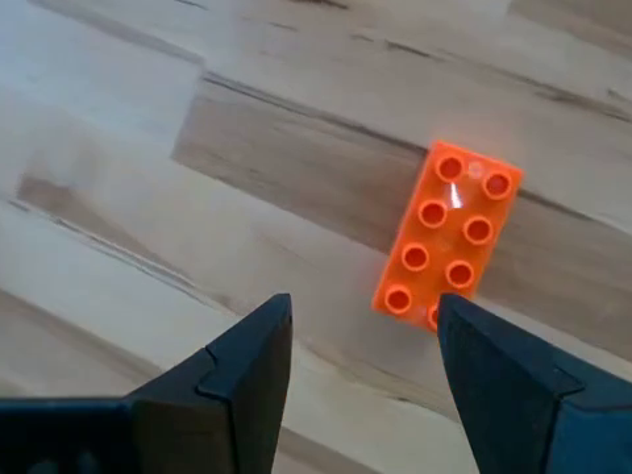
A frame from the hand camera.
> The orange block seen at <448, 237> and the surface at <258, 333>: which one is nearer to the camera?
That would be the surface at <258, 333>.
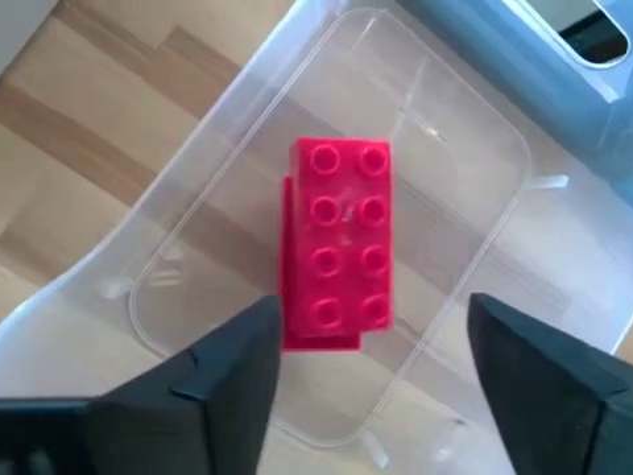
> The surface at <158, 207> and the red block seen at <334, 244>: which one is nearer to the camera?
That would be the red block seen at <334, 244>.
